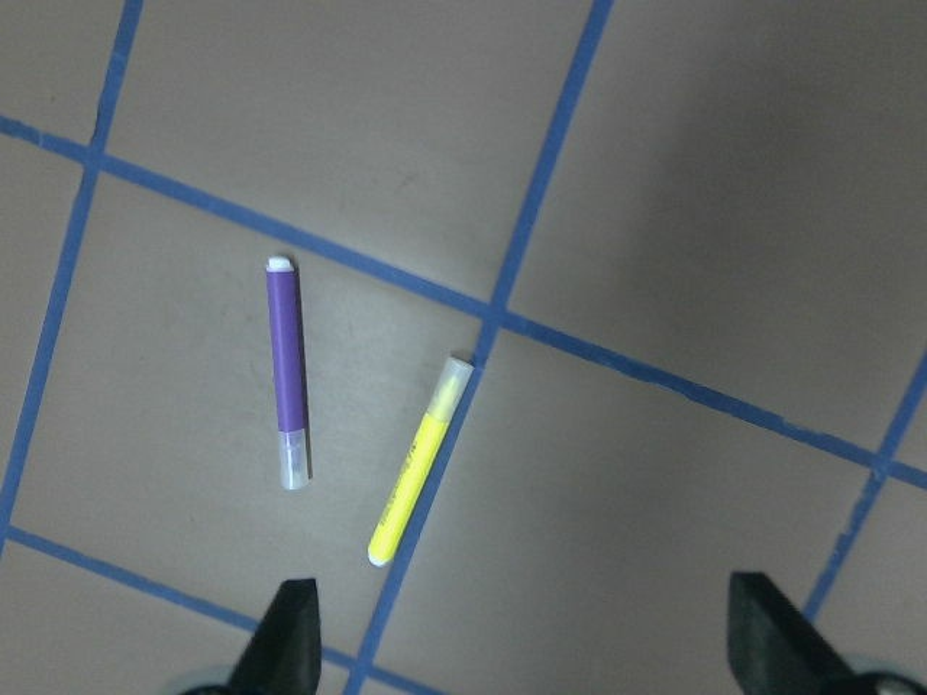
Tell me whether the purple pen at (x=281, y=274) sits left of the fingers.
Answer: yes
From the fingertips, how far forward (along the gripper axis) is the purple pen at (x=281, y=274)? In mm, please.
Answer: 223
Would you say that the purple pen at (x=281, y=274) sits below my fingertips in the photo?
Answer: no
